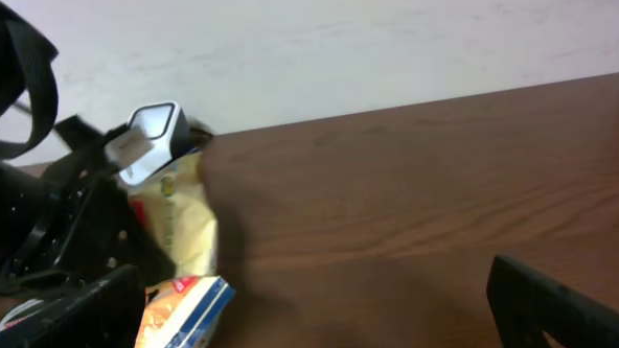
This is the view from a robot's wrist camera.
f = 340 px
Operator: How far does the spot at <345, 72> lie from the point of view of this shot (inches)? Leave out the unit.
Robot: 22.1
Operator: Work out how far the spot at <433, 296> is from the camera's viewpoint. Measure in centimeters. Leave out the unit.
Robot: 27.1
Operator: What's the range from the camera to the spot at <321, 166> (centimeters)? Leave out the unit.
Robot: 46.5
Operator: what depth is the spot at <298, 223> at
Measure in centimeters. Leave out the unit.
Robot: 37.5
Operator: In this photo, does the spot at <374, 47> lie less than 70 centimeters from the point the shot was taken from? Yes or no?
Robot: Yes
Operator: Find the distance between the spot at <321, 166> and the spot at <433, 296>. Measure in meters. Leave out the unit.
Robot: 0.237
